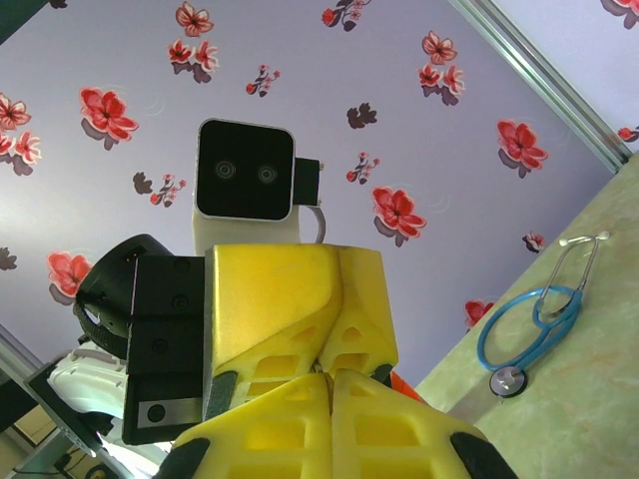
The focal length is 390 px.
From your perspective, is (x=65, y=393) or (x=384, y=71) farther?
(x=384, y=71)

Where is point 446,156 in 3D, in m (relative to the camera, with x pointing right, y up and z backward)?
(0.237, 0.160, -0.738)

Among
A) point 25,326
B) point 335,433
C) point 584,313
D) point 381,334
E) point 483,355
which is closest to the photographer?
point 335,433

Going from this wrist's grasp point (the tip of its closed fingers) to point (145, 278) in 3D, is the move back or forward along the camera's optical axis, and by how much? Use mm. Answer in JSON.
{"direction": "forward", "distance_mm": 51}

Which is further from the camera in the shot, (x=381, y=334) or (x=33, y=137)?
(x=33, y=137)

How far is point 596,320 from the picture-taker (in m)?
0.450

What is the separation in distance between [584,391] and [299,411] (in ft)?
1.430

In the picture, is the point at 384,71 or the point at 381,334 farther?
the point at 384,71

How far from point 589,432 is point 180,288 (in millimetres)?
398

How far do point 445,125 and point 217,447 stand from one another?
0.765m

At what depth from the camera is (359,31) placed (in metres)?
0.728

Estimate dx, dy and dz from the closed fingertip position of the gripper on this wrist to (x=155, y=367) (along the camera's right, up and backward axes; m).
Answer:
(-0.062, -0.009, -0.046)

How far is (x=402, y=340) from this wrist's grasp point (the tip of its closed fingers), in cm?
66.9

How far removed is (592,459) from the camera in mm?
335

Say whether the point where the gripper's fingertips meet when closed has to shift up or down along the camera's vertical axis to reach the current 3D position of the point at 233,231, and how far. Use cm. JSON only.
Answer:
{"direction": "up", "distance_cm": 4.0}

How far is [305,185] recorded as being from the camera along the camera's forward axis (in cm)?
18.0

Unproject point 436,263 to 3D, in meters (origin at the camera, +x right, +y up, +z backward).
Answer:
(0.216, -0.045, -0.734)

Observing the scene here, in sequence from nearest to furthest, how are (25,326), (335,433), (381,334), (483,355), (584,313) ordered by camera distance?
(335,433) < (381,334) < (584,313) < (483,355) < (25,326)

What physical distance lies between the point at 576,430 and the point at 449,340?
0.366 meters

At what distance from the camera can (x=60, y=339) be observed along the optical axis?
68.0 centimetres

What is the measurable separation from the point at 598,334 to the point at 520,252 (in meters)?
0.331

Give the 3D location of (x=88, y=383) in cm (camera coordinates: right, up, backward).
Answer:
(-22.1, -13.6, -36.3)

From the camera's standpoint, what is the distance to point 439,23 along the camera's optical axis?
737mm

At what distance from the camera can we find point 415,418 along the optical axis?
6.9 cm

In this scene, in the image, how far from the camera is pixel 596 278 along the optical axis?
0.507 m

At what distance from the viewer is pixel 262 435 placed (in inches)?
2.83

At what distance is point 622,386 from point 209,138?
1.405 ft
